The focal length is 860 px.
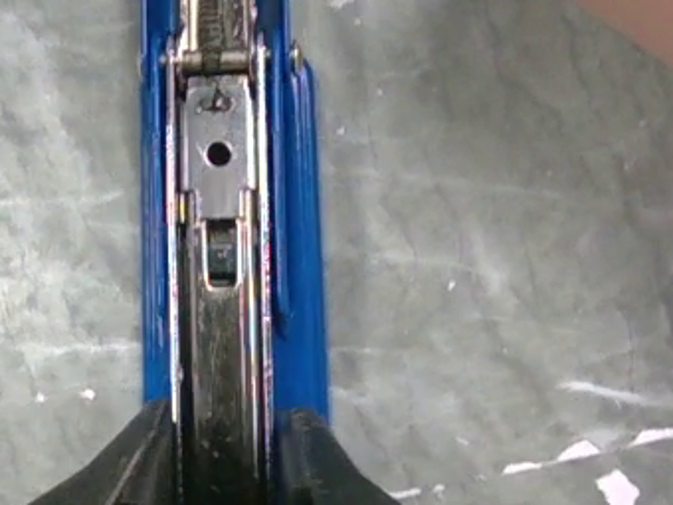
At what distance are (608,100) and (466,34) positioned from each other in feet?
0.095

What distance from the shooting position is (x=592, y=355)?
0.534 feet

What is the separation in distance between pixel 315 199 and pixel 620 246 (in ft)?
0.188

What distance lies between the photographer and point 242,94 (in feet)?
0.446

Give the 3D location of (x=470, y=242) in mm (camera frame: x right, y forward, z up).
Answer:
(24, 163, 2)

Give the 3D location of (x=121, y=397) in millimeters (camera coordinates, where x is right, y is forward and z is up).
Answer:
(-41, 161, -28)

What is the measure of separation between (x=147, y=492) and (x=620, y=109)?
0.111 m

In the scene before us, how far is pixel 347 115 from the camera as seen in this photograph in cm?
16.4

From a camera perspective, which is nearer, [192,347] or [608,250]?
[192,347]

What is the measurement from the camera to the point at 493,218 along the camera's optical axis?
0.164 metres

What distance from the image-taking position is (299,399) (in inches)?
5.87

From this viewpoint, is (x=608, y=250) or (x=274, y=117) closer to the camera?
(x=274, y=117)

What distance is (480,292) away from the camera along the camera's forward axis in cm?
16.3

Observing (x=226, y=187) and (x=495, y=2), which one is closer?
(x=226, y=187)

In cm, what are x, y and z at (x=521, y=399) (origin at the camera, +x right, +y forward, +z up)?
(3.4, 16.2, -2.8)

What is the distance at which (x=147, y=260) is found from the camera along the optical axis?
0.518ft

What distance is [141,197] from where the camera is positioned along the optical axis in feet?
0.531

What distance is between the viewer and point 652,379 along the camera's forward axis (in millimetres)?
163

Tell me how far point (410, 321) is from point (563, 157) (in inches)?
1.63

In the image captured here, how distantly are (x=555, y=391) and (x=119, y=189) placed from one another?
0.296 feet

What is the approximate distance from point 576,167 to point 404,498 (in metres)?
0.069
